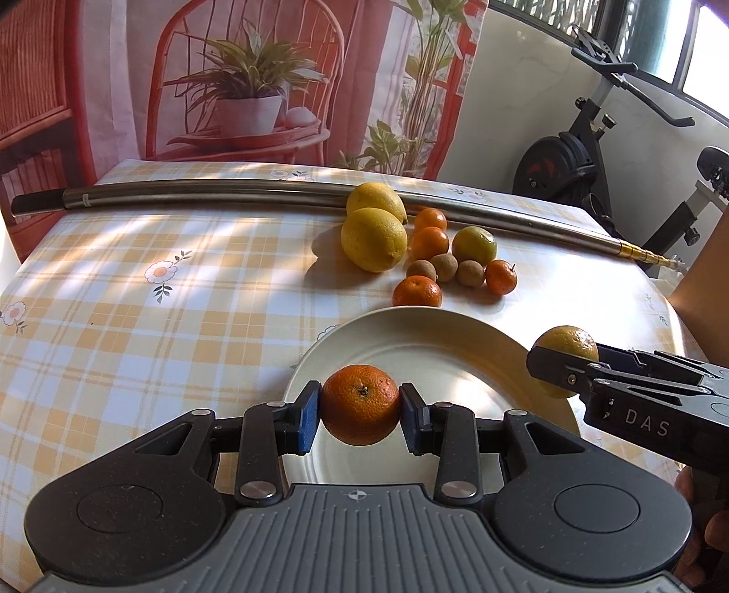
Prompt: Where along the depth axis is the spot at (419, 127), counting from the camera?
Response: around 89.6cm

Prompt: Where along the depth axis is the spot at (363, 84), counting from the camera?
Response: around 69.5cm

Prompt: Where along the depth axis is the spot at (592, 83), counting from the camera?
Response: around 106.8cm

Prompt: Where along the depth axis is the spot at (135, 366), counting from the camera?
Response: around 20.1cm

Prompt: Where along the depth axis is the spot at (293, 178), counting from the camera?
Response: around 43.9cm

